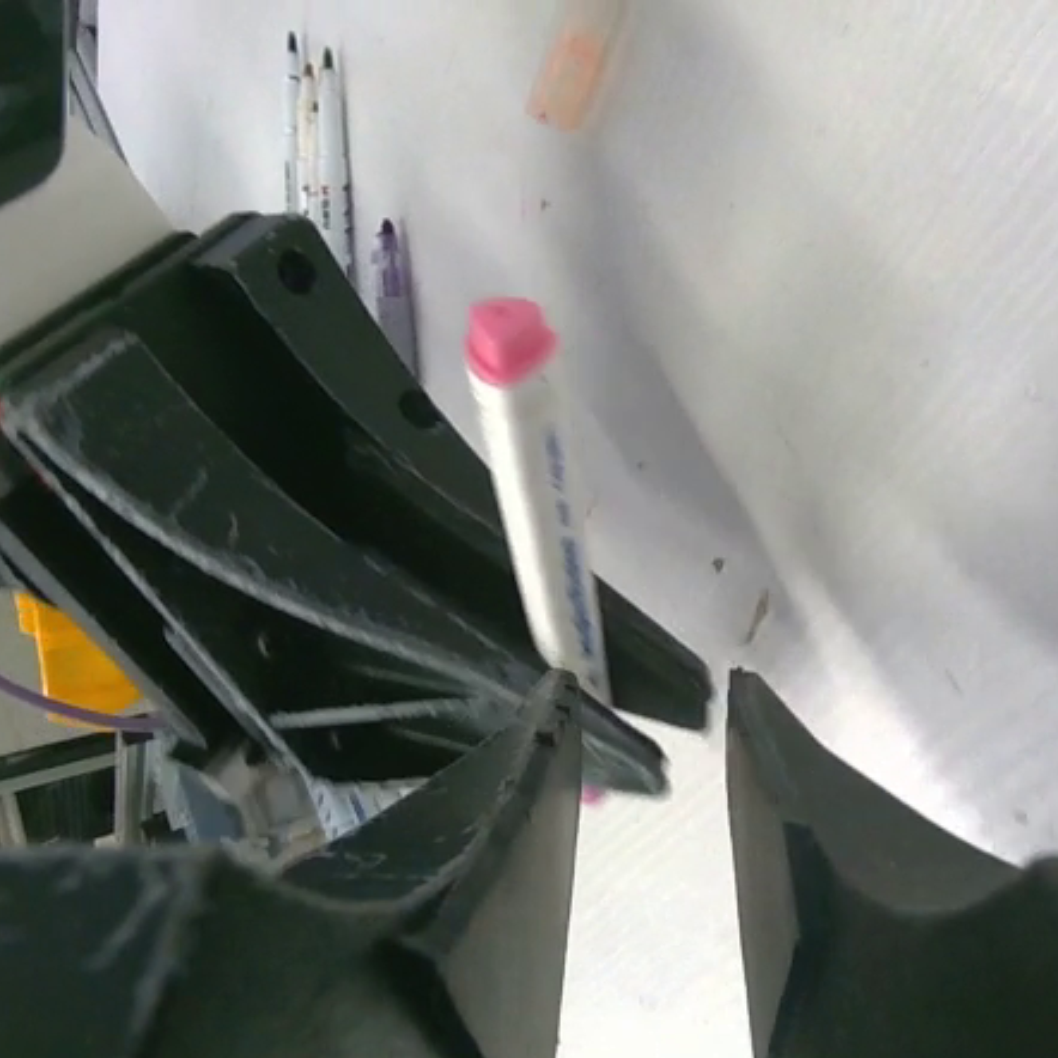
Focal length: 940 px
Width of the pink cap at (508, 341) please.
0.012 metres.
